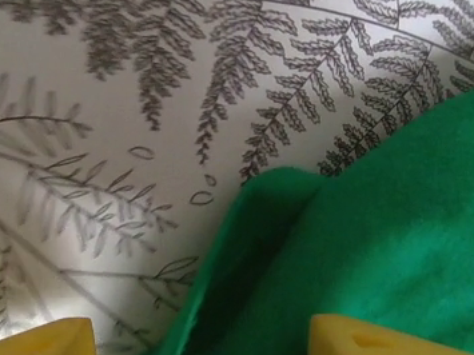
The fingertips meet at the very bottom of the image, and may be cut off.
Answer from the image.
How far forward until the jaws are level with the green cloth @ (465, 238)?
0.015 m
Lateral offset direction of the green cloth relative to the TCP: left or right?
right
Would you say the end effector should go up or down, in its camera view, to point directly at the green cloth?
up
